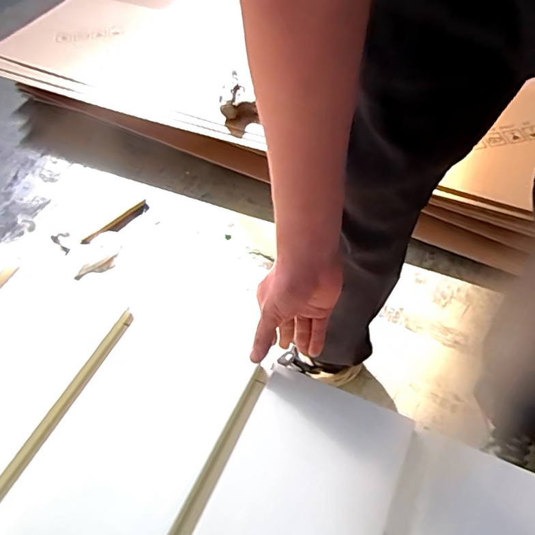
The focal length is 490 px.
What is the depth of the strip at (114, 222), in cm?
118.6
